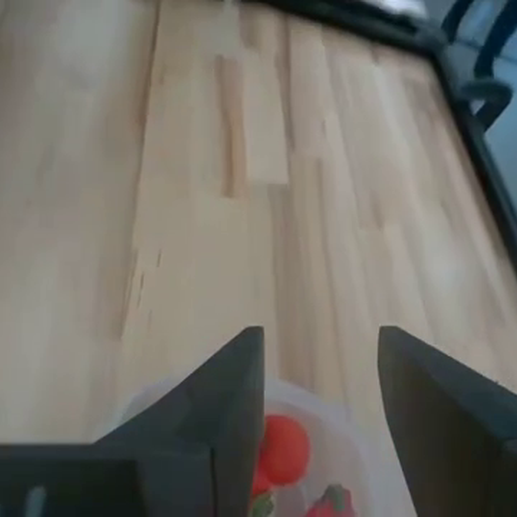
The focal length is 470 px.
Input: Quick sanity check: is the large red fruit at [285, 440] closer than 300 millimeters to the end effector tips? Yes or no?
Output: Yes
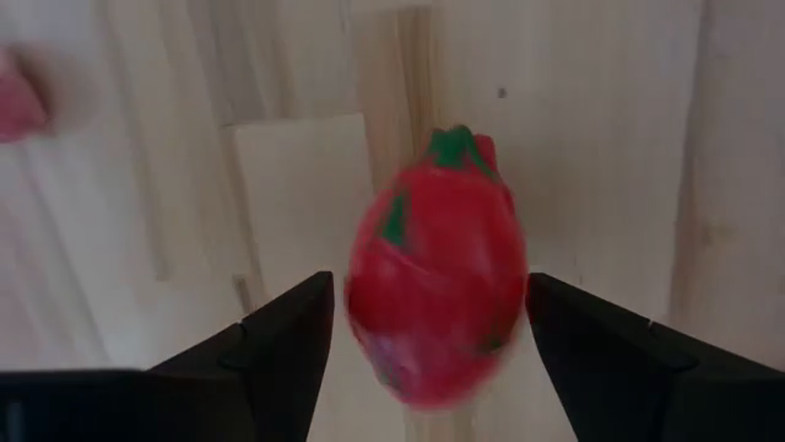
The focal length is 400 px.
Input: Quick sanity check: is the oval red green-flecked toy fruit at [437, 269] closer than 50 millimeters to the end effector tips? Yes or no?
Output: Yes
